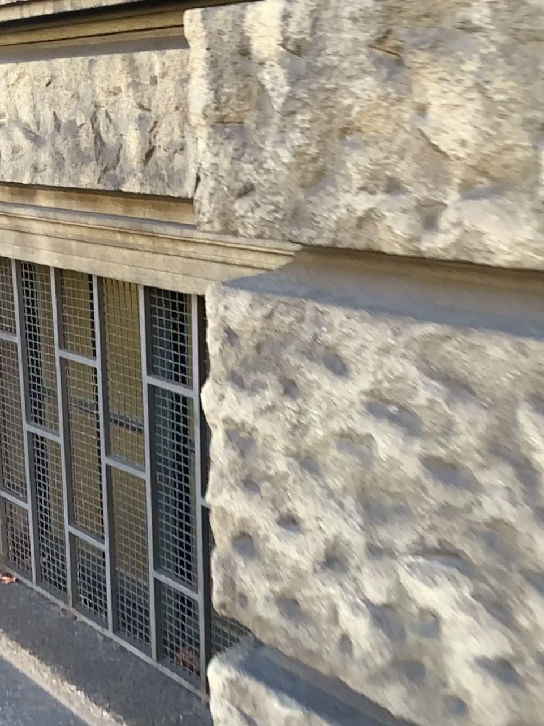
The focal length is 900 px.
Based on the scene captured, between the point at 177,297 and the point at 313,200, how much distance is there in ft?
3.64

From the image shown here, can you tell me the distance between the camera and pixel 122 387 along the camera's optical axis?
7.06 feet

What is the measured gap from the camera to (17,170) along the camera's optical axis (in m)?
1.90

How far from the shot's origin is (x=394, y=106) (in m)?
0.85

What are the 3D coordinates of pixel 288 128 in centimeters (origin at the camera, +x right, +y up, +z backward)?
(2, 25, -94)

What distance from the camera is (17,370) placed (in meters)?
2.48

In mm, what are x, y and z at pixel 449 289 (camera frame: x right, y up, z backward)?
(177, 74, -907)

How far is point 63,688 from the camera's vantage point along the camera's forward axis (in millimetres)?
2247

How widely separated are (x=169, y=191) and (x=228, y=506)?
68 cm

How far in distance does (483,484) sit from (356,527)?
0.18 m

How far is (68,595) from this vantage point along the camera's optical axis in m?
2.50

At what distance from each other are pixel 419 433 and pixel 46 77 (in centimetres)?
125

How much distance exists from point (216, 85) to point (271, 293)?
0.24 metres

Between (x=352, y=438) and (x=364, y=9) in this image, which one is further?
(x=352, y=438)

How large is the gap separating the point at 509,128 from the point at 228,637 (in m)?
1.52

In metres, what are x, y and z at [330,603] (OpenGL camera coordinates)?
(0.07, -0.27, -1.04)

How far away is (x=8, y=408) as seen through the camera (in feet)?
8.35

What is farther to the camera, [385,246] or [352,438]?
[352,438]

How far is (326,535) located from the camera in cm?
101

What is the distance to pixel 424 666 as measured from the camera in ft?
3.14
